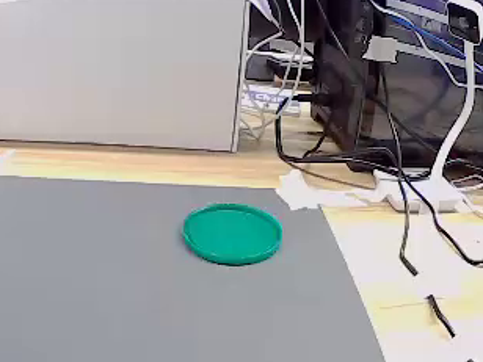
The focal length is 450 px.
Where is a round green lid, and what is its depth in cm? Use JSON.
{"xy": [226, 234], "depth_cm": 38.8}
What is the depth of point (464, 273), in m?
0.337
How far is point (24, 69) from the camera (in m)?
0.506
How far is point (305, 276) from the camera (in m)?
0.341
